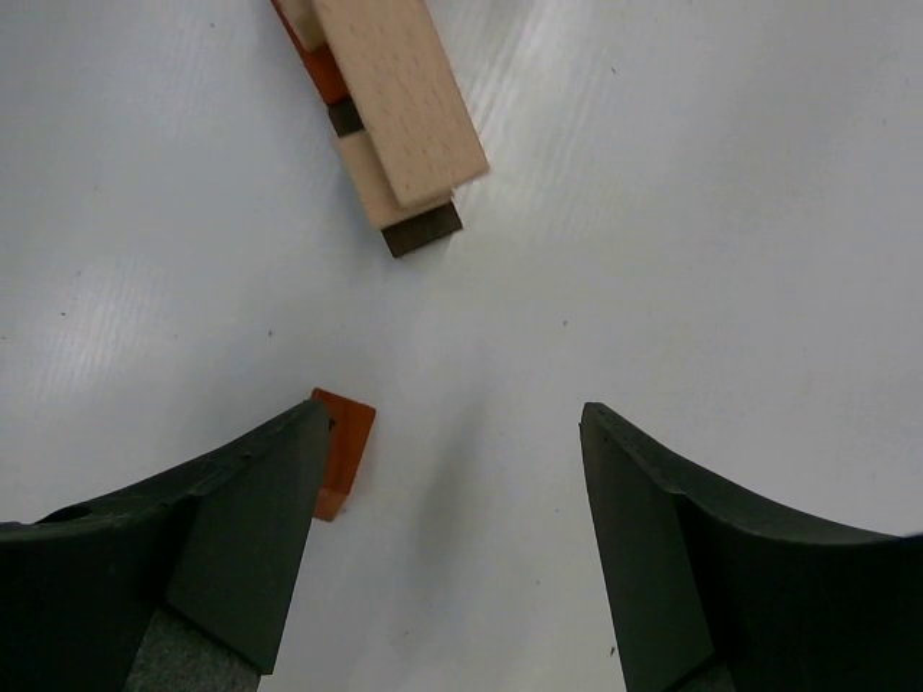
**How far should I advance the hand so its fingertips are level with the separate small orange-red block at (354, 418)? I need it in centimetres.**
The remaining forward travel before the fingers are even with the separate small orange-red block at (354, 418) is 5.3 centimetres.

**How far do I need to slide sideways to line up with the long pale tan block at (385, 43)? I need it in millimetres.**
The left/right displacement of the long pale tan block at (385, 43) relative to the tool tip is 20 millimetres to the left.

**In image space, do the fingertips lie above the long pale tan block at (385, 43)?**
No.

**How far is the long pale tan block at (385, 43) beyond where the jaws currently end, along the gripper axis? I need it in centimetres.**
The approach-axis offset between the TCP and the long pale tan block at (385, 43) is 8.7 centimetres.

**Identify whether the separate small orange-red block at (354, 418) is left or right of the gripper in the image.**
To line up with the separate small orange-red block at (354, 418), the gripper must shift left.

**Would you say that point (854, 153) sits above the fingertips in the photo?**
Yes.

